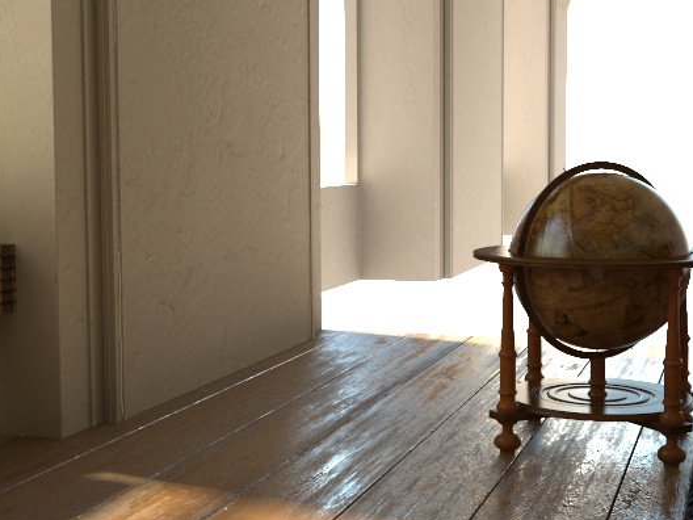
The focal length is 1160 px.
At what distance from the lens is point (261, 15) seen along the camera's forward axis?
27.3 feet

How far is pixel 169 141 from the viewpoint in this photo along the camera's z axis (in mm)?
7023

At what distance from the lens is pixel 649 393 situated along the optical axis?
614cm

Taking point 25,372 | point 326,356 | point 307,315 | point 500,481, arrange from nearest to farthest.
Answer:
point 500,481 → point 25,372 → point 326,356 → point 307,315

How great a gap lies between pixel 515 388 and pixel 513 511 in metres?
1.02

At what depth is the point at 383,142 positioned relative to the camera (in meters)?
13.6

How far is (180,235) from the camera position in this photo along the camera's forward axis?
7.19 m

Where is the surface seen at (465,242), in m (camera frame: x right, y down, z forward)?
(1.48, -0.22, 14.62)

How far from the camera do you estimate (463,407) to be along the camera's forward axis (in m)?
6.87

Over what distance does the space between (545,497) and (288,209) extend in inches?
168

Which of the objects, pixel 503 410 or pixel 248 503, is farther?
pixel 503 410

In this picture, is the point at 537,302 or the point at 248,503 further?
the point at 537,302

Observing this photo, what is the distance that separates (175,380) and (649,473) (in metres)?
3.00

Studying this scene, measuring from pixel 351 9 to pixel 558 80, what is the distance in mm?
8963

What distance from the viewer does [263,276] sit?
8.46m

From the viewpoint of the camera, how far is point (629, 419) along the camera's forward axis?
18.4 feet

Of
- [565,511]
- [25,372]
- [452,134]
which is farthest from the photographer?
[452,134]

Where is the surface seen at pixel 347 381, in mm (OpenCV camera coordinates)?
(3, 796, 7662)

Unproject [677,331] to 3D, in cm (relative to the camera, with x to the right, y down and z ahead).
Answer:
(156, 33, 553)

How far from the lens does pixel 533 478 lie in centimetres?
538

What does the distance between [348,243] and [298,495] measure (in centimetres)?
839

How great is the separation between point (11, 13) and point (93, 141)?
81cm

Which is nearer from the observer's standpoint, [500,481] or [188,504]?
[188,504]
